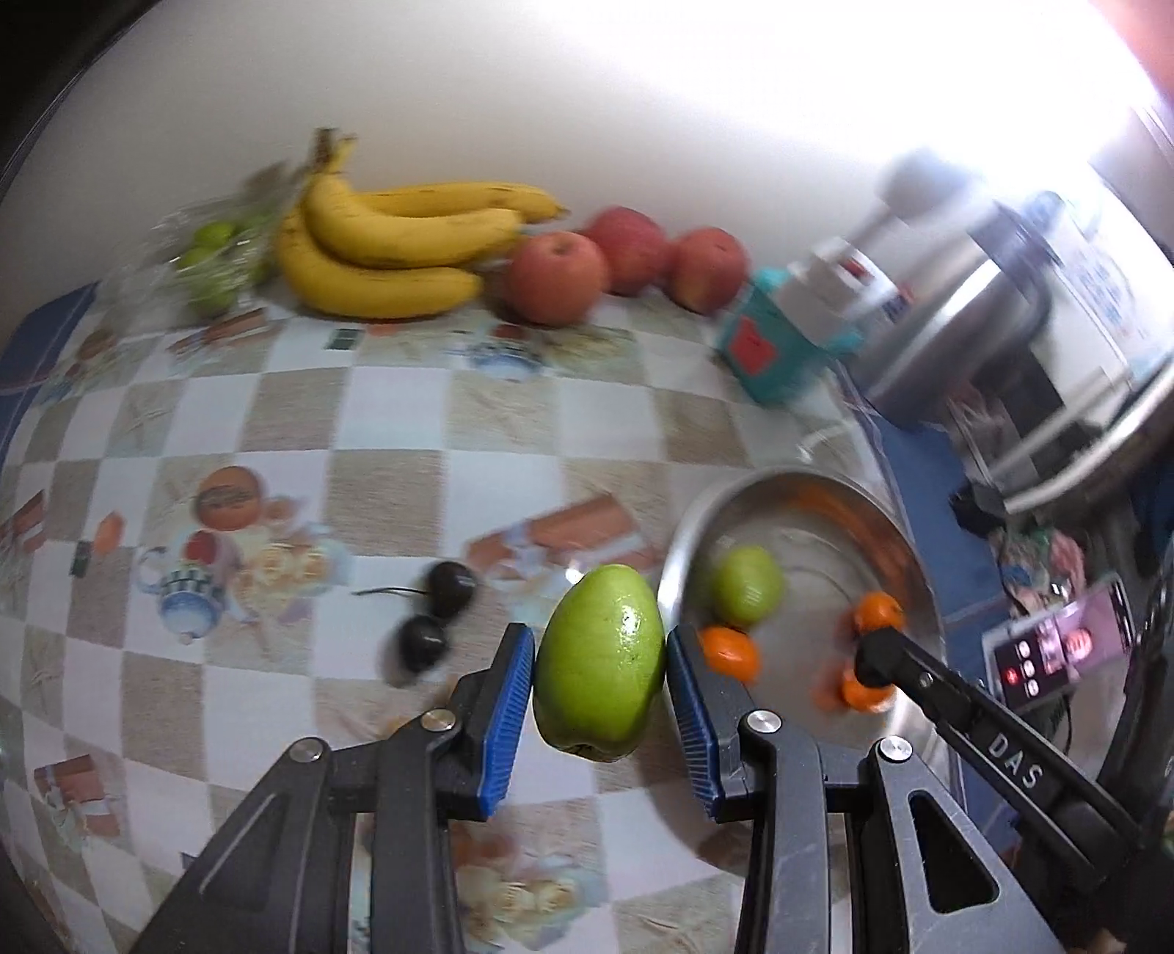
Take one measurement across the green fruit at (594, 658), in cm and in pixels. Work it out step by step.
True size ≈ 3.2 cm
Edge pixels: (542, 642), (661, 679)
Size in pixels = sqrt((661 - 542)^2 + (679 - 642)^2) = 125 px
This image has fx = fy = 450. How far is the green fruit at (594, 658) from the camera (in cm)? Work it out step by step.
Depth = focal length * true size / size in pixels = 450 * 3.2 / 125 = 11.5 cm
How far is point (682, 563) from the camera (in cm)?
21.8
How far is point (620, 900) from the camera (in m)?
0.16
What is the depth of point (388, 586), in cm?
20.4
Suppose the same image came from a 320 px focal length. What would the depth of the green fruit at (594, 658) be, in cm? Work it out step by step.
Depth = focal length * true size / size in pixels = 320 * 3.2 / 125 = 8.2 cm
